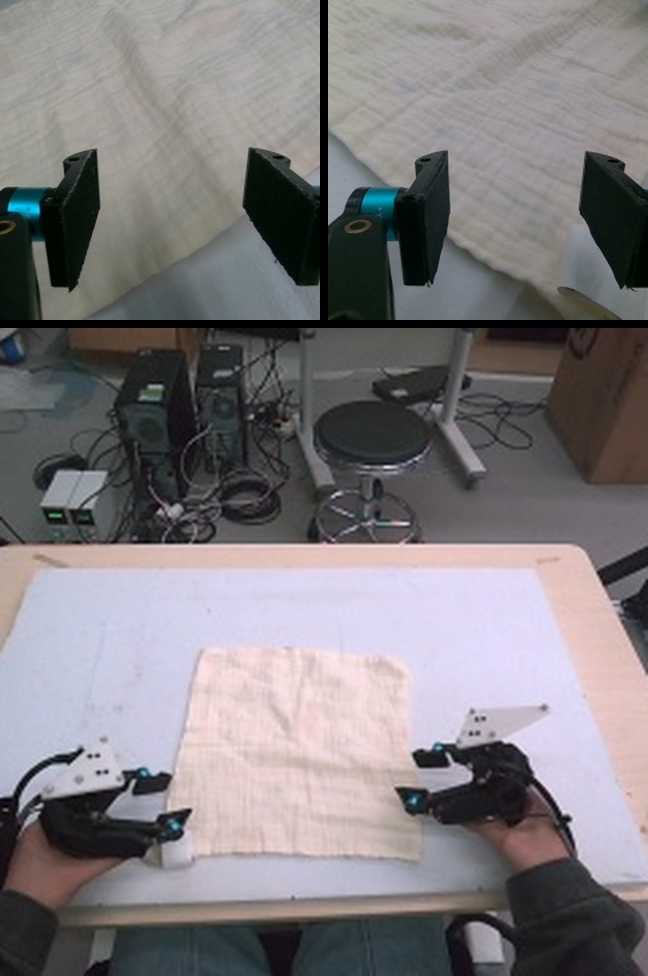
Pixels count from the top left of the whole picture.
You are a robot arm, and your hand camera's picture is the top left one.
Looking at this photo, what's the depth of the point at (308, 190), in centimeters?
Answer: Roughly 7.5 cm.
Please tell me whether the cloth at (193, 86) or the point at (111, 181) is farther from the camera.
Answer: The cloth at (193, 86).
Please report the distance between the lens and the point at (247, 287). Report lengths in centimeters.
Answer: Roughly 11.5 cm.
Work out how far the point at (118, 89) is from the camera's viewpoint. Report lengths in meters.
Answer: Roughly 0.190 m.
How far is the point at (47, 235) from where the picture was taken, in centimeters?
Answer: Roughly 6.9 cm.
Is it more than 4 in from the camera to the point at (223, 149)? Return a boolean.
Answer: True
